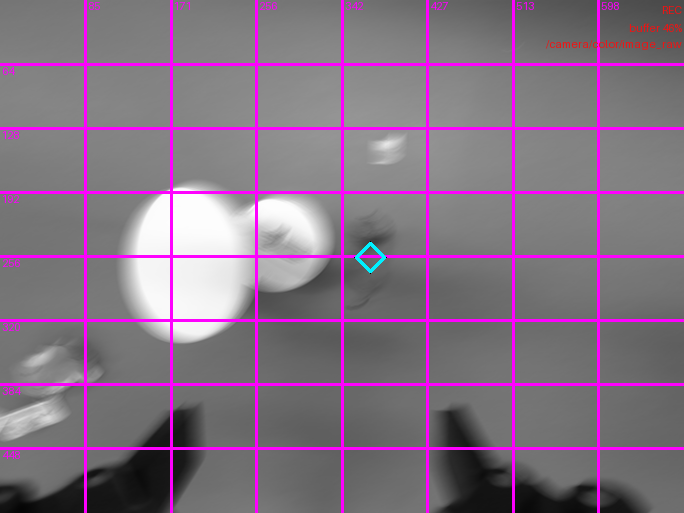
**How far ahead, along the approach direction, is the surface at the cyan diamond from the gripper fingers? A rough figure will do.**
333mm

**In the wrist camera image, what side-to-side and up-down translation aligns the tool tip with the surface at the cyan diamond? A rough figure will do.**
right 39mm, then up 38mm

